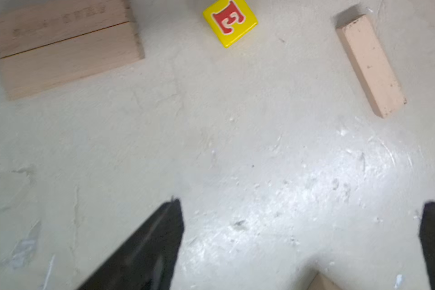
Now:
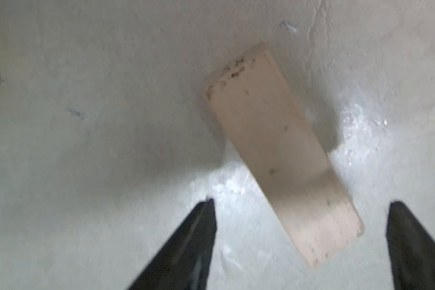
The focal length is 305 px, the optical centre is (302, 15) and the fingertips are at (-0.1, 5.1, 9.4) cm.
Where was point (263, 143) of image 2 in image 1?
[364, 53]
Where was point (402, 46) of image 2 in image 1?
[417, 22]
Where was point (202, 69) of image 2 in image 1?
[333, 25]
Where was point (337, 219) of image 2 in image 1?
[395, 94]
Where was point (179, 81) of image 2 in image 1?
[324, 30]
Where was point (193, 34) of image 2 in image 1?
[331, 9]
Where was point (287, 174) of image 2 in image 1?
[374, 69]
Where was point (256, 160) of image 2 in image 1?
[361, 61]
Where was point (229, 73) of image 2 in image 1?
[352, 21]
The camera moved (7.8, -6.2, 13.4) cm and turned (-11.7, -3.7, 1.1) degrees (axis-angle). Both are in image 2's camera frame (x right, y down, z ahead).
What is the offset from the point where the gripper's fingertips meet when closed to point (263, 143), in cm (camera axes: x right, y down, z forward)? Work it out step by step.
Same point in image 1: (364, 53)
Lens distortion: small
Without the rotation = (364, 53) rotated by (11.7, 3.7, -1.1) degrees = (385, -11)
Disparity in y = -11 - 143 = -154 px
Pixels from centre = -11 - 15 = -26 px
Depth = (focal length * move down - pixels from centre * move ahead) / disparity = (305 * (-6.2) - (-26) * 13.4) / (-154) = (-1891 - (-348.4)) / (-154) = -1542.6 / (-154) = 10.0 cm
Right of the camera ~ -1.3 cm
Down from the camera ~ 3.9 cm
From the fingertips = (right, down, depth) - fingertips = (-1.3, 3.9, 10.0) - (-0.1, 5.1, 9.4) = (-1.2, -1.2, 0.6) cm
Between the fingers? maybe
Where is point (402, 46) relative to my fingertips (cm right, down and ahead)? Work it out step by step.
Same point in image 1: (417, 22)
Lens distortion: small
Without the rotation = (417, 22) rotated by (11.7, 3.7, -1.1) degrees = (442, -44)
Disparity in y = -44 - 46 = -90 px
Pixels from centre = -44 - 15 = -59 px
Depth = (focal length * move down - pixels from centre * move ahead) / disparity = (305 * (-6.2) - (-59) * 13.4) / (-90) = (-1891 - (-790.6)) / (-90) = -1100.4 / (-90) = 12.2 cm
Right of the camera = (x - centre x) * depth / focal length = (402 - 302) * 12.2 / 305 = 4.0 cm
Down from the camera = (y - centre y) * depth / focal length = (46 - 15) * 12.2 / 305 = 1.2 cm
From the fingertips = (right, down, depth) - fingertips = (4.0, 1.2, 12.2) - (-0.1, 5.1, 9.4) = (4.1, -3.9, 2.8) cm
Between the fingers? no
